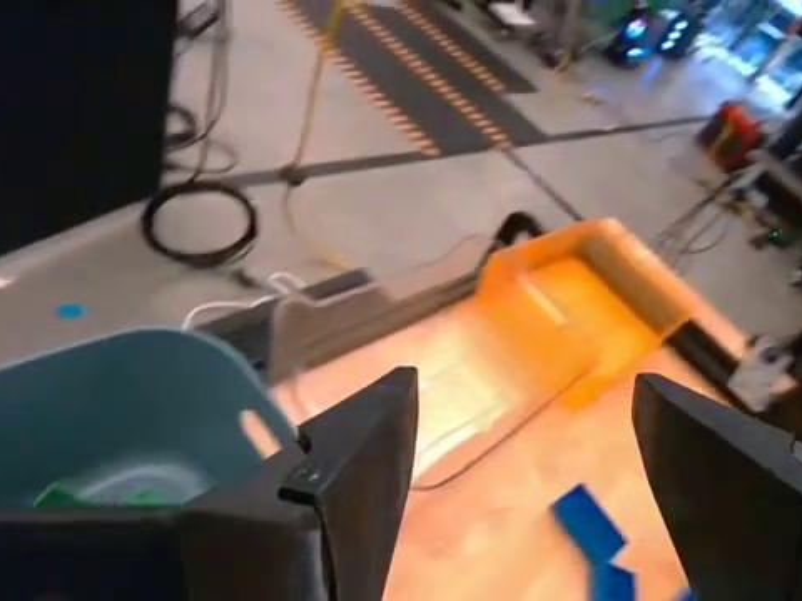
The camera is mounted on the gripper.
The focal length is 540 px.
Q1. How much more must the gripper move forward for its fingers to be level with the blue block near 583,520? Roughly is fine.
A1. about 28 cm

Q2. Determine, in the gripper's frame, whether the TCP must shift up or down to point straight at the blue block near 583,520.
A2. down

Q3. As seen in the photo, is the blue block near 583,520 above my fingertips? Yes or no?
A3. no

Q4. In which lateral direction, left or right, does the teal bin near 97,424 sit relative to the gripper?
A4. left

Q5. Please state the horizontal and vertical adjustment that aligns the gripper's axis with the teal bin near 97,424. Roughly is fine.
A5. left by 24 cm; down by 12 cm

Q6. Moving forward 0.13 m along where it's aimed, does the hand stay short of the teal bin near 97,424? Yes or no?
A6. yes

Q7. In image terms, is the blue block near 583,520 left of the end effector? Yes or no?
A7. no

